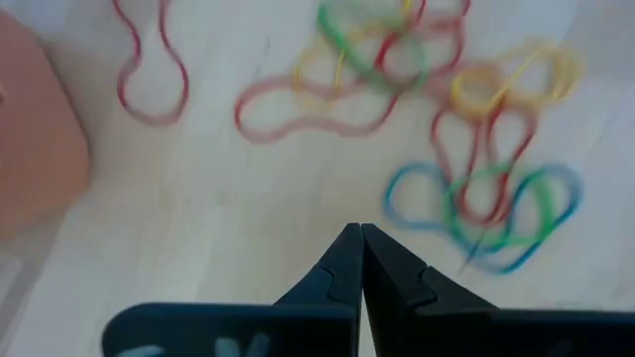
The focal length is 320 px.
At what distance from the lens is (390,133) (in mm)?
193

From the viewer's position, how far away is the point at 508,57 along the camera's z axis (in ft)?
0.63

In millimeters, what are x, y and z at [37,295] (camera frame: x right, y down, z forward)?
(-177, 71, 199)

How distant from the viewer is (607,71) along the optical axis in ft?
0.62

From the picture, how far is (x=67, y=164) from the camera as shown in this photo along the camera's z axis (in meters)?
0.17

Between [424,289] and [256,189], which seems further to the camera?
[256,189]

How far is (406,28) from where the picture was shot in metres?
0.19

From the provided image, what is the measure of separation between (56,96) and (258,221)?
134mm

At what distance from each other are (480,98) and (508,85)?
0.02 metres

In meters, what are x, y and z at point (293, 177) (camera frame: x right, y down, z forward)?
(-0.016, -0.003, 0.195)

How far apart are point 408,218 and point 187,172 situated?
0.452 ft

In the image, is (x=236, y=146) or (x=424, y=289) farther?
(x=236, y=146)

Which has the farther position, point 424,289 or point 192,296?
point 192,296

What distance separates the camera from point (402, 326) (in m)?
0.06

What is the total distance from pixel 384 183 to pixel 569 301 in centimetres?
13.2

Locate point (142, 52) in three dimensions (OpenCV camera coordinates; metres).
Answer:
(-0.110, -0.080, 0.197)

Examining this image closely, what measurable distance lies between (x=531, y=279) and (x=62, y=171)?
0.895 feet

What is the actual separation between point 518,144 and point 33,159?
25.5 centimetres

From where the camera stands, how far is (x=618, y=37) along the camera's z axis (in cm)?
19.0

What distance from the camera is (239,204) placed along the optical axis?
0.20 meters

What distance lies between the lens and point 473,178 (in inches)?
7.55
